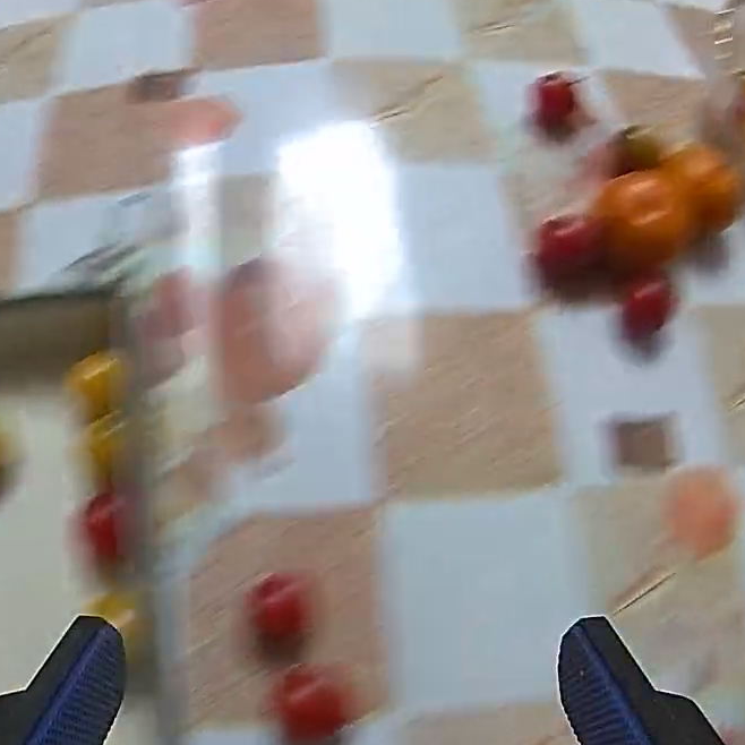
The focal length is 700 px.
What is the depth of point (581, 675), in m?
0.102
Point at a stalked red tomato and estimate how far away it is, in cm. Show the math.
Pixel: (311, 707)
Edge pixels: (276, 715), (346, 692)
Apparent size = √((346 − 276)² + (715 − 692)²) = 74 px
True size ≈ 2.0 cm
Depth = focal length × true size ÷ apparent size = 700 × 2.0 ÷ 74 = 18.9 cm
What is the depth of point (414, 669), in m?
0.201
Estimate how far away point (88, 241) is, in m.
0.246
